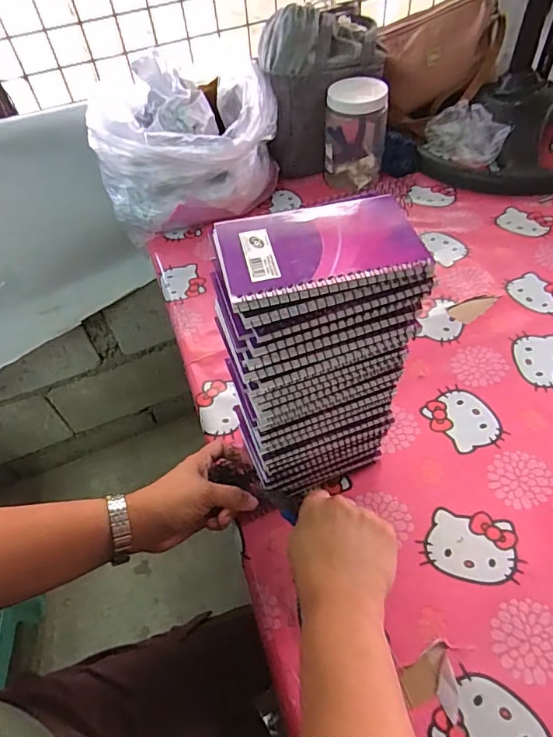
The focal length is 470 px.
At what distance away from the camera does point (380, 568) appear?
36.0 centimetres

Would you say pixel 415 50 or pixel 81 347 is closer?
pixel 415 50

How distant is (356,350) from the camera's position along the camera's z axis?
13.61 inches

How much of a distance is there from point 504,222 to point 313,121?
360mm

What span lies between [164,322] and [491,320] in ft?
2.51

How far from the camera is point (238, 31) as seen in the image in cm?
83.6

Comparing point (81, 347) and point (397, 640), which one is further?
point (81, 347)

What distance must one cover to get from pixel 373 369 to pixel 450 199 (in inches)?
22.26

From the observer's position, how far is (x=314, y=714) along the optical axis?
0.27m

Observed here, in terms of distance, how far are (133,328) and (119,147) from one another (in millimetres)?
490

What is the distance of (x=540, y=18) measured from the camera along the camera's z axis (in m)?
0.78

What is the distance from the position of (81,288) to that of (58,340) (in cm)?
16.0

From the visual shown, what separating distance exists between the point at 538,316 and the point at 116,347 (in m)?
0.91

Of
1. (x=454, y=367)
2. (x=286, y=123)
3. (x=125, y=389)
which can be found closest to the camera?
(x=454, y=367)

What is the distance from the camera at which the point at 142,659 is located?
1.524ft

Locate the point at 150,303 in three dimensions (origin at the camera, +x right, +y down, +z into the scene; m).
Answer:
(-0.294, -0.151, 1.094)

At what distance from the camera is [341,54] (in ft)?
2.51

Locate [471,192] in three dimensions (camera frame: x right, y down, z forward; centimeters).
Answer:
(34.0, -30.8, 81.8)

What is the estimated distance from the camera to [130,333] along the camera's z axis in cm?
114.3

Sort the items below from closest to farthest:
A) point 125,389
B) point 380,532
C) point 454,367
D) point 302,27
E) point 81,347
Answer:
point 380,532
point 454,367
point 302,27
point 81,347
point 125,389

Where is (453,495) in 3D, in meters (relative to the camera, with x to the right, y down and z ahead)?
(0.187, 0.134, 0.494)

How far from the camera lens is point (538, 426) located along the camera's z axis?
1.749ft

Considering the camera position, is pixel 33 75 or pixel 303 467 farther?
pixel 33 75
